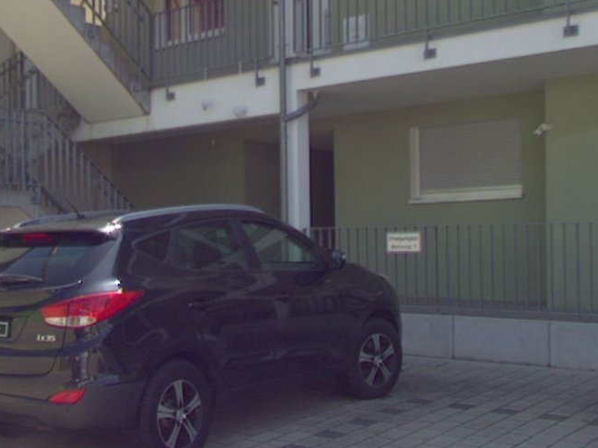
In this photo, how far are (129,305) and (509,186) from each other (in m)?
8.13

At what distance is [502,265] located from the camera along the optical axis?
1239 cm

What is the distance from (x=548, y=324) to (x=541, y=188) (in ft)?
9.50

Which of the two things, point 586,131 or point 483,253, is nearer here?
point 586,131

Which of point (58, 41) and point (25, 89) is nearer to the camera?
point (58, 41)

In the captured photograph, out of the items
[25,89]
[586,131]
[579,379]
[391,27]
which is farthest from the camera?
[25,89]

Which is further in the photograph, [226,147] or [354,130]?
[226,147]

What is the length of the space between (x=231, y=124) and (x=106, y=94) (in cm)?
265

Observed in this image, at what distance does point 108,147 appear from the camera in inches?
636

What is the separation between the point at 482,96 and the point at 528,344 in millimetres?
3950

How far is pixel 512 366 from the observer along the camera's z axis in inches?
362

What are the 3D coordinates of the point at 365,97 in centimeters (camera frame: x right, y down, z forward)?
(85, -167, 1279)

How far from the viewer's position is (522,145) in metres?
12.4

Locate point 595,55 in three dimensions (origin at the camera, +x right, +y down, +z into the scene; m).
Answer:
(3.11, -1.76, 10.66)

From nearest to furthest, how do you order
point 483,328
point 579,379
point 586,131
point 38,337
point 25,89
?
point 38,337
point 579,379
point 483,328
point 586,131
point 25,89

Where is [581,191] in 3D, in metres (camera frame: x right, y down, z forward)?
(3.11, -0.35, 11.14)

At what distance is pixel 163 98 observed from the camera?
1247 cm

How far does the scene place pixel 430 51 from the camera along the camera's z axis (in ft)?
34.1

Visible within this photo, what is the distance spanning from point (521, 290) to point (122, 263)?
220 inches

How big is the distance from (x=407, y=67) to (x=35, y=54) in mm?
5107

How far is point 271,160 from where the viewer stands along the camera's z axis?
15.2 metres

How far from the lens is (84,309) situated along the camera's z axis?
5318 millimetres

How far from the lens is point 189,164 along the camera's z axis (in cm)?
1522
